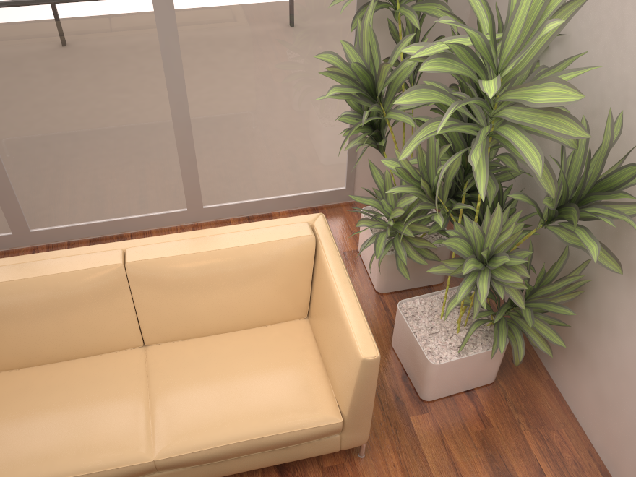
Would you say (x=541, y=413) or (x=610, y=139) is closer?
(x=610, y=139)

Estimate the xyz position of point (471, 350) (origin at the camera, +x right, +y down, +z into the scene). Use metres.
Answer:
(0.73, 0.53, 2.98)

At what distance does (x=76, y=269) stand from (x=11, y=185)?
132 cm

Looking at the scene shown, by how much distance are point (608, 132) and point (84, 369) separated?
223cm

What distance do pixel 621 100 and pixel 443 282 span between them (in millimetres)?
1534

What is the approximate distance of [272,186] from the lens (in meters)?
4.04

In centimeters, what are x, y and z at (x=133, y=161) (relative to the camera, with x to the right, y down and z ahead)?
(-105, -43, 368)

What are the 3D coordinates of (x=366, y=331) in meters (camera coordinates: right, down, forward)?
(0.19, 0.35, 2.40)

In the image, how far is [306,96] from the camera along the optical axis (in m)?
3.69

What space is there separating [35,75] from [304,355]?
1.93m

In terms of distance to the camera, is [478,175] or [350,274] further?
[350,274]

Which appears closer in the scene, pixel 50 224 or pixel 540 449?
pixel 540 449

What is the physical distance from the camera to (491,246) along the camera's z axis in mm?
2357

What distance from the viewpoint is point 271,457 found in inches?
102

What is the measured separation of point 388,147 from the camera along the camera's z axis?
407 cm

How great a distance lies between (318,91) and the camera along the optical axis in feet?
12.1

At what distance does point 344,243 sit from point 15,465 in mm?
2233

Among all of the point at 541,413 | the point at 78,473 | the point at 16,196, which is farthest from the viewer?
the point at 16,196

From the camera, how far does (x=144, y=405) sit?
259 centimetres

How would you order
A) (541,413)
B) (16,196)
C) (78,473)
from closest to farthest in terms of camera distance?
(78,473)
(541,413)
(16,196)

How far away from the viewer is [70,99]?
11.0 ft

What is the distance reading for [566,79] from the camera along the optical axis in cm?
192

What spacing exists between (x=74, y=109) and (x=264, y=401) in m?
1.88
